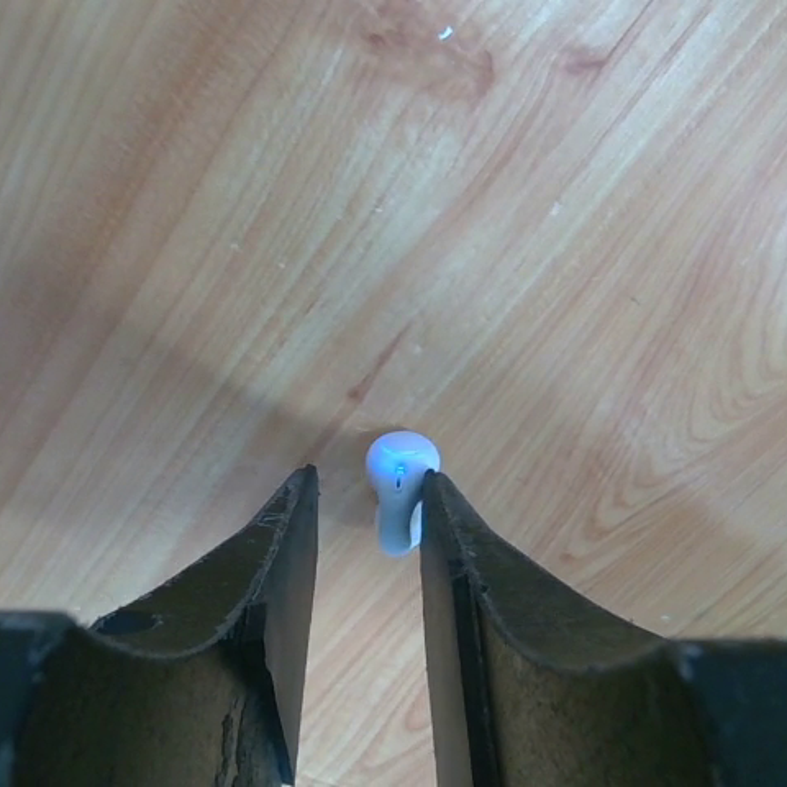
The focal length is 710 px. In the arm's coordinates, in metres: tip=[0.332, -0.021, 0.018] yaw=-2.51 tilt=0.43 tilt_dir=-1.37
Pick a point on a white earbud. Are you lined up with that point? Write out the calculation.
White earbud: pixel (404, 454)
Going straight down, the gripper lands at: (359, 454)
Offset right in the picture ≈ 0.009 m
Offset up in the picture ≈ 0.001 m
Picture right, in the arm's axes = (cos(yaw), sin(yaw)) = (cos(-2.51), sin(-2.51)) = (-0.807, -0.590)
Picture up, in the arm's axes = (-sin(yaw), cos(yaw)) = (0.590, -0.807)
Move = offset right × picture right + offset up × picture up = 0.009 × (-0.807, -0.590) + 0.001 × (0.590, -0.807) = (-0.007, -0.006) m
Goal = tip + move = (0.332, -0.021) + (-0.007, -0.006) = (0.325, -0.027) m
Distance to move = √((-0.007)² + (-0.006)²) = 0.009 m
Lined up (within 0.02 m)? 0.009 < 0.02, so yes
